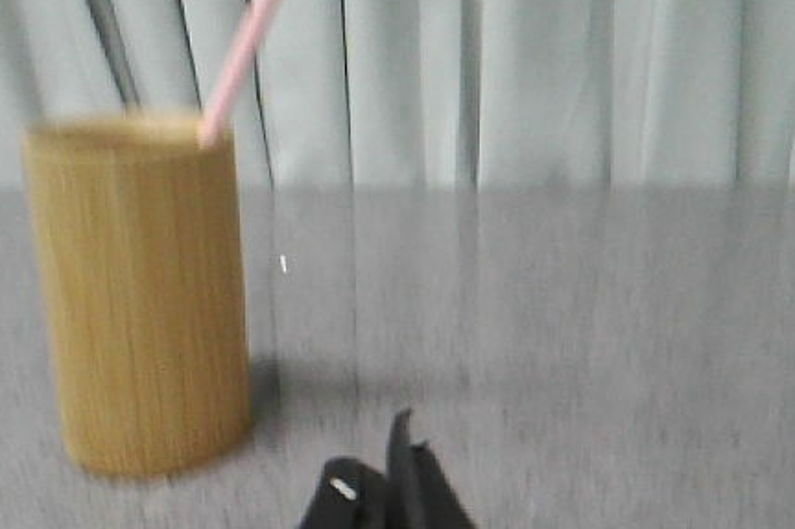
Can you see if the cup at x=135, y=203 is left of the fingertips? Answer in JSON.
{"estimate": true}

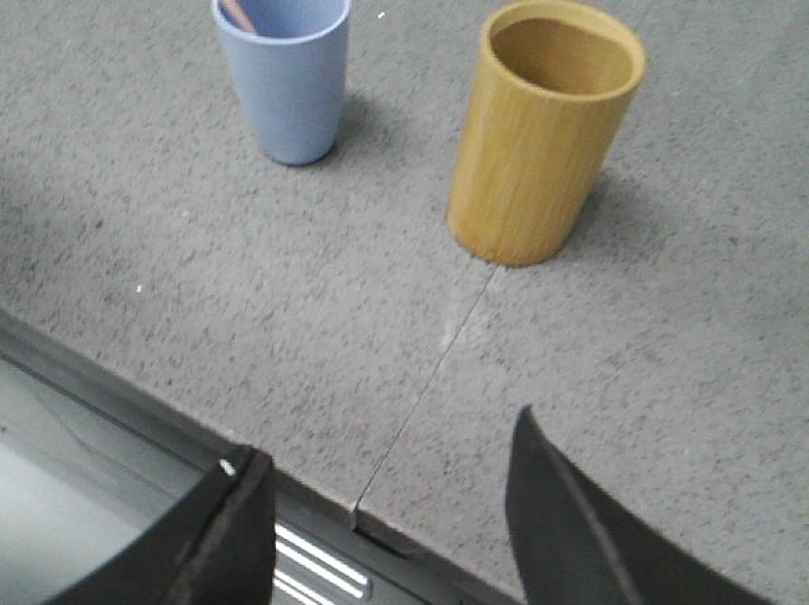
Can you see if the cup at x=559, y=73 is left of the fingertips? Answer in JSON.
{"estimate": false}

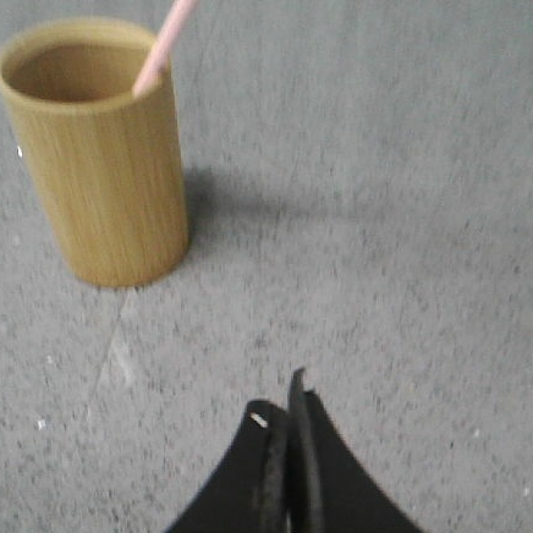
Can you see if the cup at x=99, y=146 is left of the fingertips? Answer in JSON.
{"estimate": true}

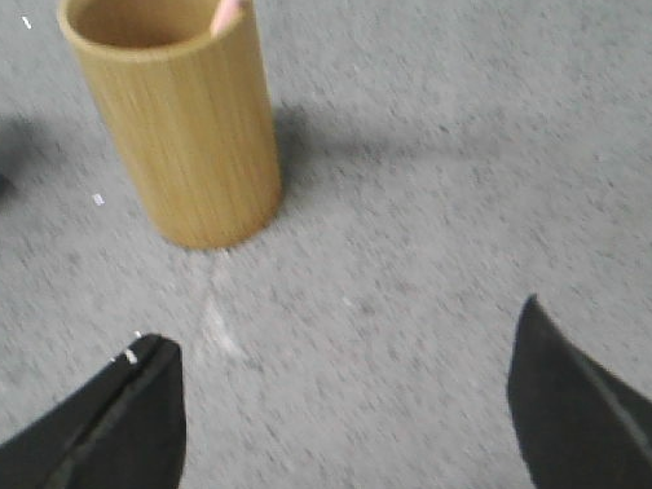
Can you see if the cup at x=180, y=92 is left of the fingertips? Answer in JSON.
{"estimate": true}

